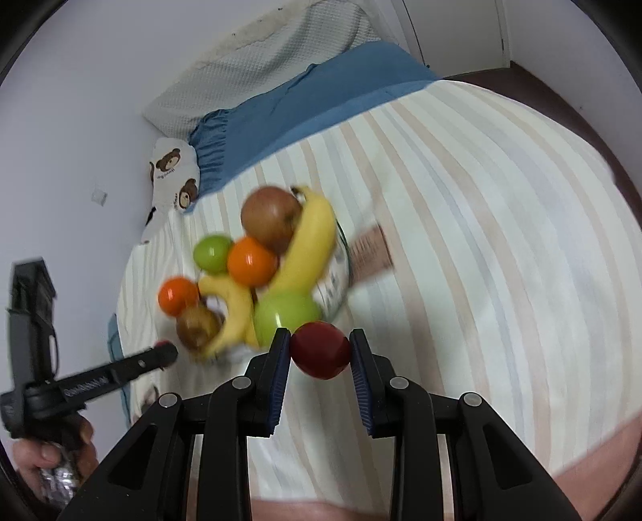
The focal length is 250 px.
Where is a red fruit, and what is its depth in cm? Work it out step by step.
Pixel: (320, 350)
Edge pixels: (299, 327), (341, 372)
Span in pixels = sqrt((341 - 299)^2 + (372 - 327)^2) = 62 px
Physical span: about 3.1 cm
Distance from the camera = focal length * physical span / span in pixels = 250 * 3.1 / 62 = 12.5 cm
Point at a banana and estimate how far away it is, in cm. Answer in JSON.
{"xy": [305, 245], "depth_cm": 21.6}
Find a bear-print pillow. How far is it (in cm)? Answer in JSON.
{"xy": [175, 172], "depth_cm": 101.8}
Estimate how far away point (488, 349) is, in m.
0.134
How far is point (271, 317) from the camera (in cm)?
18.9
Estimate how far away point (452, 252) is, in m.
0.167
